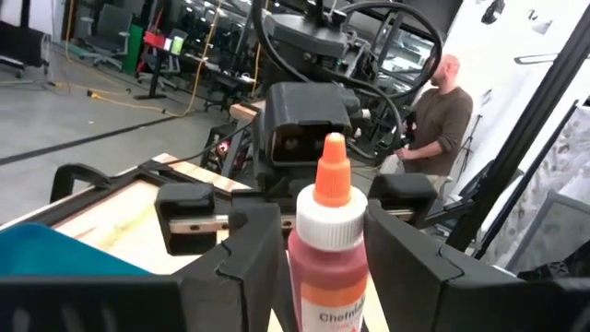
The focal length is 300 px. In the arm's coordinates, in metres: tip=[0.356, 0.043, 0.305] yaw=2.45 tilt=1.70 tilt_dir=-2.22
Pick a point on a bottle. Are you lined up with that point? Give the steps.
Bottle: pixel (326, 245)
Going straight down, the gripper lands at: (304, 268)
Error right in the image ~ 0.002 m
Error up in the image ~ -0.009 m, after correcting for the viewing angle (in raw pixels, the point is above the landing spot)
Image right, in the arm's axes = (cos(yaw), sin(yaw)) = (cos(2.45), sin(2.45)) = (-0.770, 0.638)
Image up, in the arm's axes = (-sin(yaw), cos(yaw)) = (-0.638, -0.770)
Move = error right * image right + error up * image up = 0.002 * (-0.770, 0.638) + (-0.009) * (-0.638, -0.770) = (0.004, 0.008) m
Goal = tip + move = (0.356, 0.043) + (0.004, 0.008) = (0.360, 0.051) m
Length of the move = sqrt(0.004**2 + 0.008**2) = 0.009 m
Lined up (within 0.02 m)? 0.009 < 0.02, so yes
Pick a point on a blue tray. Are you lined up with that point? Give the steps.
Blue tray: pixel (40, 253)
Going straight down, the gripper lands at: (304, 268)
Error right in the image ~ -0.262 m
Error up in the image ~ 0.239 m
Image right, in the arm's axes = (cos(yaw), sin(yaw)) = (cos(2.45), sin(2.45)) = (-0.770, 0.638)
Image up, in the arm's axes = (-sin(yaw), cos(yaw)) = (-0.638, -0.770)
Move = error right * image right + error up * image up = -0.262 * (-0.770, 0.638) + 0.239 * (-0.638, -0.770) = (0.049, -0.351) m
Goal = tip + move = (0.356, 0.043) + (0.049, -0.351) = (0.405, -0.308) m
Length of the move = sqrt(0.049**2 + (-0.351)**2) = 0.354 m
Lined up (within 0.02 m)? 0.354 >= 0.02, so no
